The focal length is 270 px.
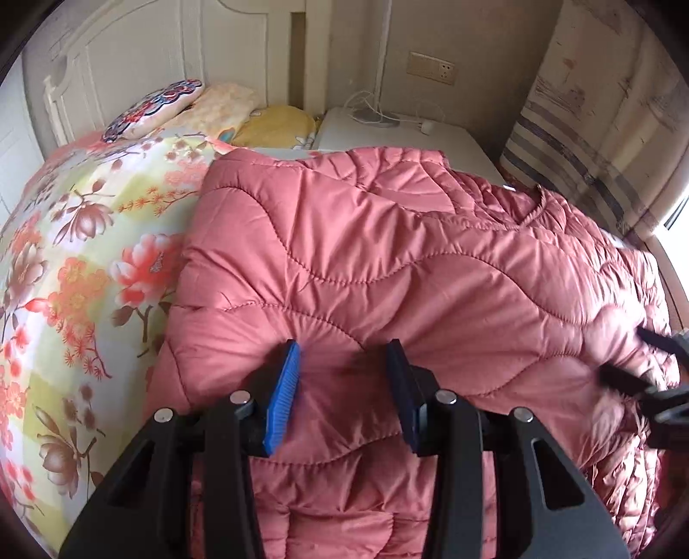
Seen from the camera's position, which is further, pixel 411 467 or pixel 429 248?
pixel 429 248

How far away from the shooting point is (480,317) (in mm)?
117

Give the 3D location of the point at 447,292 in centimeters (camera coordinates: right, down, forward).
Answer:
(5.1, 0.5, 12.3)

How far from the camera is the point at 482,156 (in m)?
0.666

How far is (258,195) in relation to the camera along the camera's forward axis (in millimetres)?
135

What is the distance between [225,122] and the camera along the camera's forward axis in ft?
1.873

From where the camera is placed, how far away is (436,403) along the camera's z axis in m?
0.072

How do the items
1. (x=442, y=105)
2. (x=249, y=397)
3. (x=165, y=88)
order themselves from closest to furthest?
(x=249, y=397)
(x=165, y=88)
(x=442, y=105)

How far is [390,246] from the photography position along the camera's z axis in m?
0.136

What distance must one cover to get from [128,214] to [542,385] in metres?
0.338

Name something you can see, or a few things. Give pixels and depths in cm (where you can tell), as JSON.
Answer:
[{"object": "white nightstand", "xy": [409, 133], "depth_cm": 67.9}, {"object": "white headboard", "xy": [129, 51]}, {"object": "striped curtain", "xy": [603, 129]}, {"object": "large pink quilted coat", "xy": [388, 266], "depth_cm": 13.1}, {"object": "floral bedsheet", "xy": [77, 258]}]

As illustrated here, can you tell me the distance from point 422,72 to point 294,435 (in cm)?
98.8

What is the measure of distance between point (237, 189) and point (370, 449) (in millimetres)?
147

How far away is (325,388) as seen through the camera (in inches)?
4.32

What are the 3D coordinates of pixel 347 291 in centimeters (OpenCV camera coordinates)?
(0.2, 0.4, 12.6)

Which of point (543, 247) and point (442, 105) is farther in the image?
point (442, 105)

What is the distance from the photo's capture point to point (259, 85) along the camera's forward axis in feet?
2.248

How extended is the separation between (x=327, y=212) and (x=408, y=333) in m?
0.074
